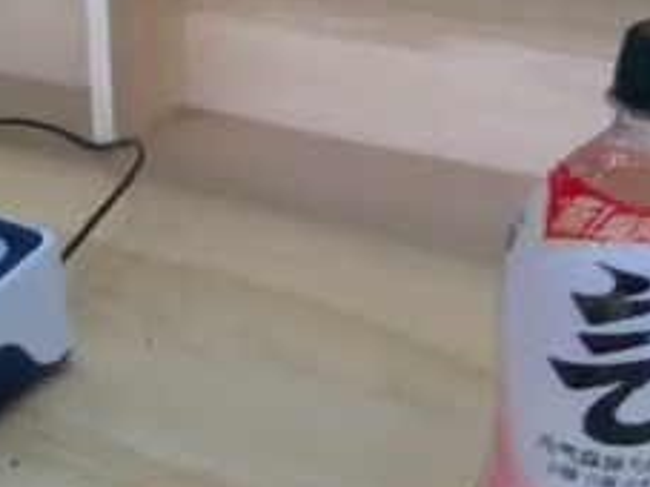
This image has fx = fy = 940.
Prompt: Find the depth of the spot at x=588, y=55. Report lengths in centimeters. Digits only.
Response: 60.2

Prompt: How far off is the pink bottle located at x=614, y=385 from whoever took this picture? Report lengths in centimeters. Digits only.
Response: 22.0

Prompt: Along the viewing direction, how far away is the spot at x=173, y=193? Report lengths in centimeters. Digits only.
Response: 60.8

